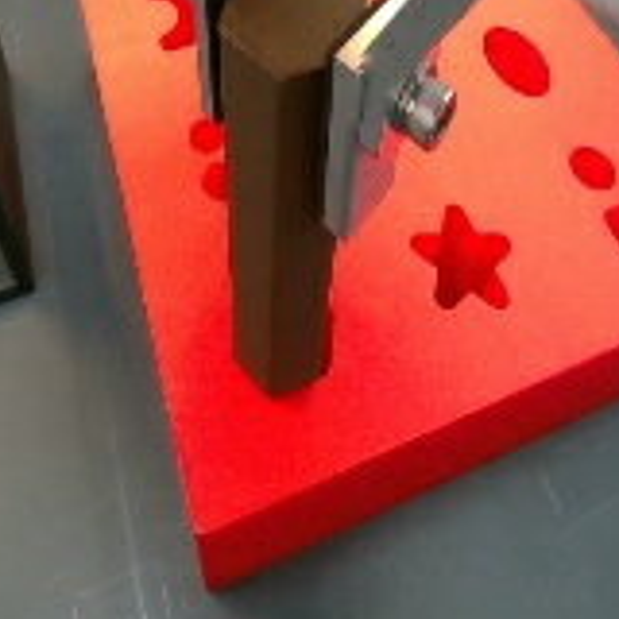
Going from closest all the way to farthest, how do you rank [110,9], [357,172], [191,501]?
[357,172]
[191,501]
[110,9]

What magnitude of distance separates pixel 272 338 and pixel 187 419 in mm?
38

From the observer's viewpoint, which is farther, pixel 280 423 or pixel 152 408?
pixel 152 408

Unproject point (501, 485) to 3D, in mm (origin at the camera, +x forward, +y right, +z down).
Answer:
(244, 74, 51)

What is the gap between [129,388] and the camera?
24.6cm

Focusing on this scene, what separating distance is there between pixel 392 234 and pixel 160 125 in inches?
3.93

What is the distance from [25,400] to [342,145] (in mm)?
178

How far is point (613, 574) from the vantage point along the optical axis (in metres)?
0.233

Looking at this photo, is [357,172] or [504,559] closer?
[357,172]

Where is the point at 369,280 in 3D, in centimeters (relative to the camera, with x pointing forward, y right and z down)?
(21.8, 2.1, -0.8)

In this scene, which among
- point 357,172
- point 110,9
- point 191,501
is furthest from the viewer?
point 110,9

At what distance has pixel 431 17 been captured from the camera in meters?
0.101

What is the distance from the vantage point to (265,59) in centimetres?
11.7

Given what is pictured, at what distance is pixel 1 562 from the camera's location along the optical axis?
21.3 cm

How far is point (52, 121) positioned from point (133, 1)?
7.0cm

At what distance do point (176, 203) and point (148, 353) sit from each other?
0.181ft

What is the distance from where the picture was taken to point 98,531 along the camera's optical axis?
22.2 cm

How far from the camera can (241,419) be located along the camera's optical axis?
7.54 inches

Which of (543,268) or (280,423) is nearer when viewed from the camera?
(280,423)

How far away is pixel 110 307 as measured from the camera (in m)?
0.262

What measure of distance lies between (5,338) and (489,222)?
203mm

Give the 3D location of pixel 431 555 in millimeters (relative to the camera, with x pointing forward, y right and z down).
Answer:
(230, 44, 68)

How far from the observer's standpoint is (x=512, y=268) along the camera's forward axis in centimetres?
22.6
